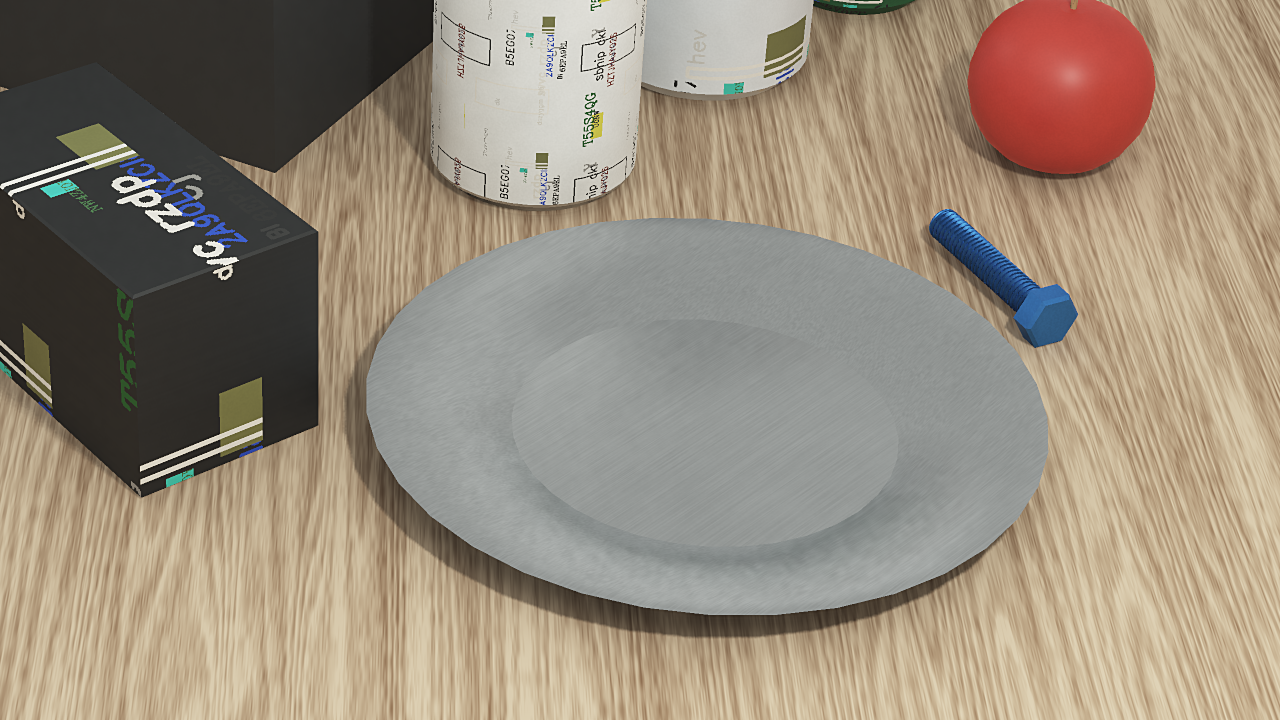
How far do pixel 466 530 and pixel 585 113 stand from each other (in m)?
0.21

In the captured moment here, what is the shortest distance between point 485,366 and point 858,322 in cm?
12.7

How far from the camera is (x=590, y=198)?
3.429ft

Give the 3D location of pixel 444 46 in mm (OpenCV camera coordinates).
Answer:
(-68, -108, 1024)

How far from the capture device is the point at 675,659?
84.9 cm

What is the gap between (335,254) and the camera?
1014 mm

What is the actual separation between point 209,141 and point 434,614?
271mm

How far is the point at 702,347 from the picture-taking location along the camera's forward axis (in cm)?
97.4

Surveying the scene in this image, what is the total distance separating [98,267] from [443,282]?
0.14 m

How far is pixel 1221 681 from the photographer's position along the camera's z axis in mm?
855

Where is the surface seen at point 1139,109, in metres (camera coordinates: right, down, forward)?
(0.179, -0.090, 1.061)

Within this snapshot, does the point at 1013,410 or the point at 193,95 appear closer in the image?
the point at 1013,410

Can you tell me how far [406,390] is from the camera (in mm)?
927

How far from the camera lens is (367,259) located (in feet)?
3.32

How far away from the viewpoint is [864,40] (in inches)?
45.87

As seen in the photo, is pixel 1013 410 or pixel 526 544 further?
pixel 1013 410
